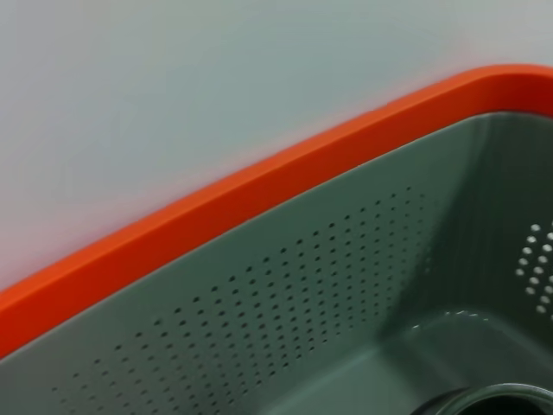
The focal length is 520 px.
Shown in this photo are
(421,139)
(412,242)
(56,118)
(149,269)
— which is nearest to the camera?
(56,118)

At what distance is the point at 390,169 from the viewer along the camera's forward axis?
0.28 m

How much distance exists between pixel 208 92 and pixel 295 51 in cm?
4.2

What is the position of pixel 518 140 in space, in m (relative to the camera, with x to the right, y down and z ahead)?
(0.137, -0.039, 0.293)

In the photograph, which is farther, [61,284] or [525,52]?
[525,52]

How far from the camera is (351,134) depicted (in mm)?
248

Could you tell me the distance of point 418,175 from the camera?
0.958 feet

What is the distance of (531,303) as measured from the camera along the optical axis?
350mm

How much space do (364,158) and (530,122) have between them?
0.10 meters

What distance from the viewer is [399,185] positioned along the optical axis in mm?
287

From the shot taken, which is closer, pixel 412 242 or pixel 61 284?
pixel 61 284

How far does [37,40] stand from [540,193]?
26.8 centimetres

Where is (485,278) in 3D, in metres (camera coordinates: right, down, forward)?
(0.148, 0.047, 0.367)

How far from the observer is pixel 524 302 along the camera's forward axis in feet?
1.16

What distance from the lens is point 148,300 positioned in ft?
0.76

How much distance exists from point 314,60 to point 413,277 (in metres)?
0.18

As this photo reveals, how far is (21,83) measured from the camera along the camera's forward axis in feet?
0.57

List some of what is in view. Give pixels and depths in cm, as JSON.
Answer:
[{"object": "storage bin", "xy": [328, 286], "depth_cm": 30.6}]
